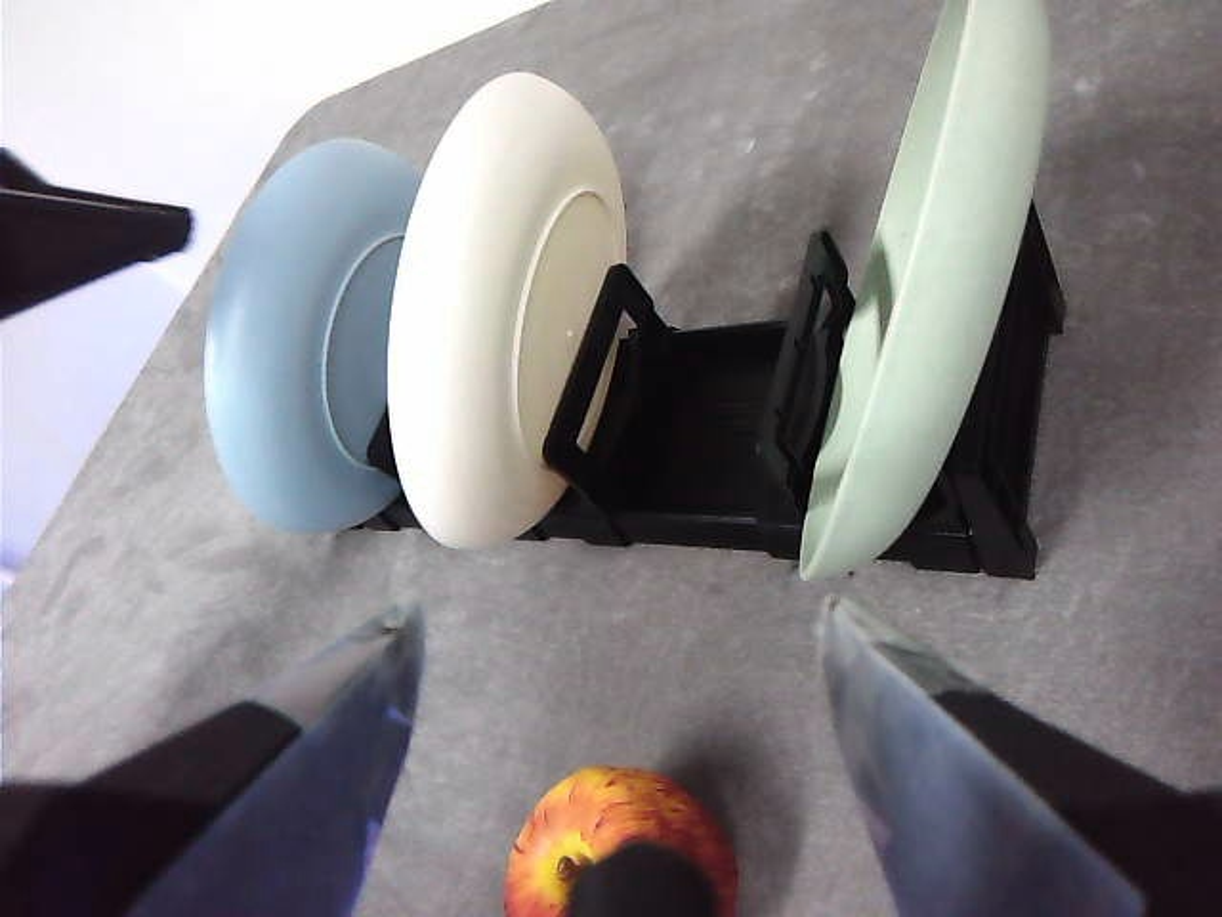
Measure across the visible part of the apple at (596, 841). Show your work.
Physical span ≈ 7.2 cm
Edge pixels: (516, 841), (728, 841)
Span in the image = 728 - 516 = 212 px
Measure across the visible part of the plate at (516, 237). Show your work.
Physical span ≈ 18.0 cm
Edge pixels: (439, 540), (555, 87)
Span in the image = √((555 - 439)² + (540 - 87)²) = 468 px
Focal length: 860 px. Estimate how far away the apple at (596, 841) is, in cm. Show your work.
Distance from the camera = focal length × physical span / span in the image = 860 × 7.2 / 212 = 29.2 cm
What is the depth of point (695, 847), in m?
0.28
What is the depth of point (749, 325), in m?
0.42
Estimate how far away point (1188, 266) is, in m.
0.33
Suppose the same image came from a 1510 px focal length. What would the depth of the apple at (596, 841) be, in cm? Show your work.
Distance from the camera = focal length × physical span / span in the image = 1510 × 7.2 / 212 = 51.3 cm
